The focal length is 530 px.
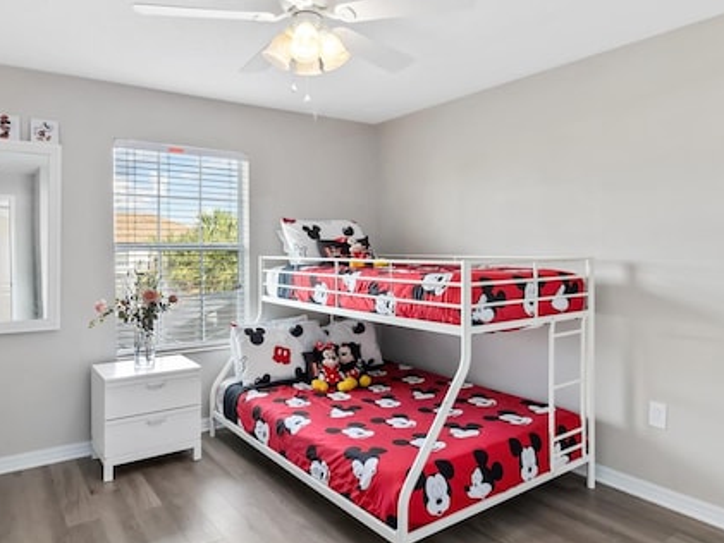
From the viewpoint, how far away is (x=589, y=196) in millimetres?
3055

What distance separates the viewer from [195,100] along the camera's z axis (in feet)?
11.7

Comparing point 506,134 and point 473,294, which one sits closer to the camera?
point 473,294

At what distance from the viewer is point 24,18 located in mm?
2312

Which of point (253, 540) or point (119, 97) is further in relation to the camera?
point (119, 97)

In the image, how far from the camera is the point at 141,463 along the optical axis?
3083mm

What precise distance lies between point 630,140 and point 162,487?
10.2 feet

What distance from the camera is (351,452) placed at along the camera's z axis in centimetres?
236

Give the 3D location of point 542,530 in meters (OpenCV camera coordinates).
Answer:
(0.83, 1.21, 2.49)

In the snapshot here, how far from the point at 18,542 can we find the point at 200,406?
3.93ft

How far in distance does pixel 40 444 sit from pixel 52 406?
0.23 m

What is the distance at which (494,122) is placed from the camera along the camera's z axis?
3.53 m

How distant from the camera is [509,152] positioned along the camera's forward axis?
3454mm

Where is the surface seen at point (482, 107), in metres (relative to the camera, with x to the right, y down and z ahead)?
(0.79, -1.10, 3.60)

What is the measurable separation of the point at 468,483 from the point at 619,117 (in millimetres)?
2051

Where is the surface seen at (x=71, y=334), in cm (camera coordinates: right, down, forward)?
(-178, 39, 310)

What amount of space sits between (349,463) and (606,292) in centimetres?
171

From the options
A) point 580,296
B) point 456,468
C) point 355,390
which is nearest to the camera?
point 456,468

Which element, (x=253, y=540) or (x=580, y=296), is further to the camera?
(x=580, y=296)

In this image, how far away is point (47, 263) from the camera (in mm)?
2999

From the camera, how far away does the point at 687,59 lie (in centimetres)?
266

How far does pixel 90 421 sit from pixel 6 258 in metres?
1.10

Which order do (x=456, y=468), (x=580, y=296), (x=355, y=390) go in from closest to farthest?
1. (x=456, y=468)
2. (x=580, y=296)
3. (x=355, y=390)
